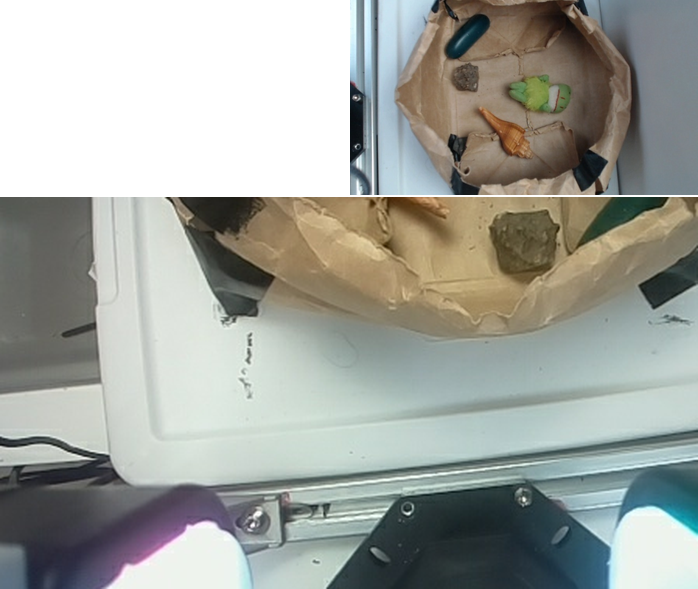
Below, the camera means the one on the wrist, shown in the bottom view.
> What's the grasp width for the rock near 522,240?
(a) 33 millimeters (b) 18 millimeters
a
> Depth reading at the brown paper basin near 403,289?
(a) 290 millimeters (b) 162 millimeters
b
> Quick one: depth of the rock near 522,240?
(a) 395 millimeters (b) 273 millimeters (c) 189 millimeters (d) 571 millimeters
b
